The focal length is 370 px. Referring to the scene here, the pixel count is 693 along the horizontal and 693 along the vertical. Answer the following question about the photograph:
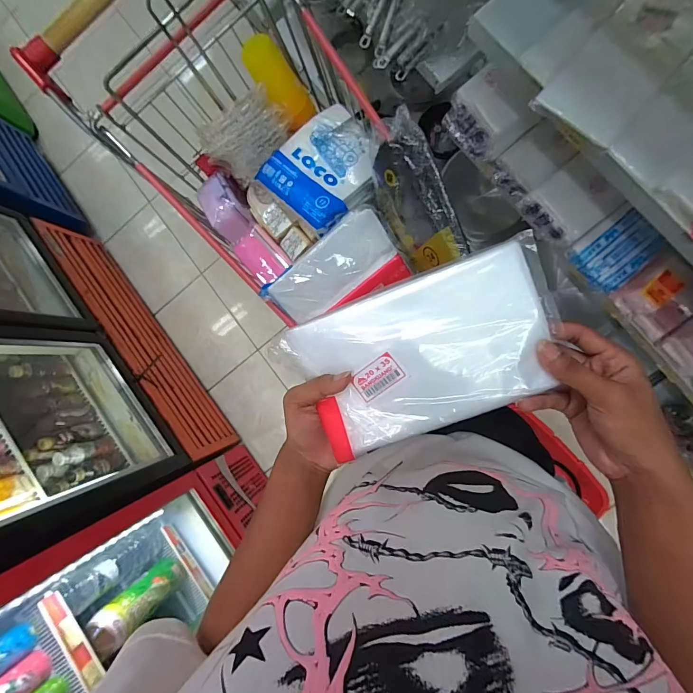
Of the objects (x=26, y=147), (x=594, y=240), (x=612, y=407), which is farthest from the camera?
(x=26, y=147)

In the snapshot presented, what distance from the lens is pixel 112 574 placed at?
2.783 ft

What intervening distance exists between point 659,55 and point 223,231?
0.758 m

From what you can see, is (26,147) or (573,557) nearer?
(573,557)

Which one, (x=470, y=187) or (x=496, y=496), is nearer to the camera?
(x=496, y=496)

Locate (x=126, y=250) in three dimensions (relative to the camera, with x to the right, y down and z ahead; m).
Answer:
(-0.920, -0.401, 1.556)

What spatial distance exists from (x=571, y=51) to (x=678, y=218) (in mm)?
294

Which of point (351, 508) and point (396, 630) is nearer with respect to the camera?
point (396, 630)

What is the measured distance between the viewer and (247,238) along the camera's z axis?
71.5cm

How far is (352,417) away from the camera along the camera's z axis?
1.111ft

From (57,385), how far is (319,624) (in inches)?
43.94

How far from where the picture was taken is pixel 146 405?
45.23 inches

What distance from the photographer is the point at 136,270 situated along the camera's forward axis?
1566 millimetres

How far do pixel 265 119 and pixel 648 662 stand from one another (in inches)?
30.52

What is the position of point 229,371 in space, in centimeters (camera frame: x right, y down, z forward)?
(-46.9, 10.2, 149.0)

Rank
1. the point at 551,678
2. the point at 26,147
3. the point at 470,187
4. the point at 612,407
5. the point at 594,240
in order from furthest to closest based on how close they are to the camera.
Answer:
the point at 26,147
the point at 470,187
the point at 594,240
the point at 612,407
the point at 551,678

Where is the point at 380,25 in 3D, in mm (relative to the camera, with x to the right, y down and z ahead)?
(72, -684, 791)

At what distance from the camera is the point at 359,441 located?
33.9 cm

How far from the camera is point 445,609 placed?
22.4 cm

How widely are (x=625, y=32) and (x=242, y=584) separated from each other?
2.878ft

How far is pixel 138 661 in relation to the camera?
27.7cm

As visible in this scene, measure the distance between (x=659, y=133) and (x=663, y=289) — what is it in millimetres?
325

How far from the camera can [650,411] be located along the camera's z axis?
0.906 ft
